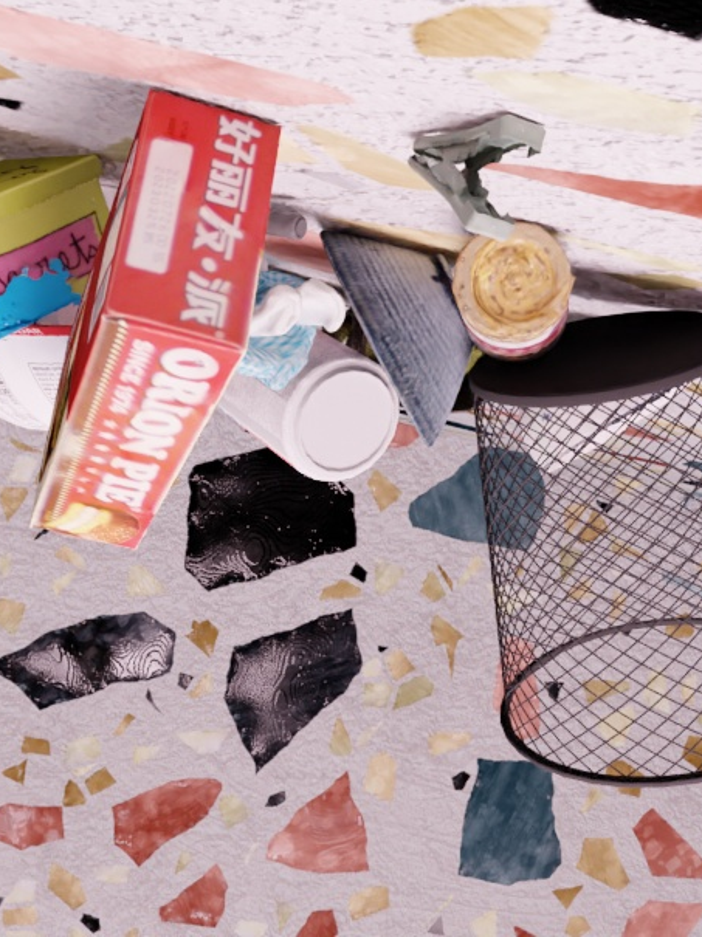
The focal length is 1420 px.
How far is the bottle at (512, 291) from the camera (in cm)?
71.0
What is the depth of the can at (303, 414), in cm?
88.1
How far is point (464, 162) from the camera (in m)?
0.519
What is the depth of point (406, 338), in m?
0.772
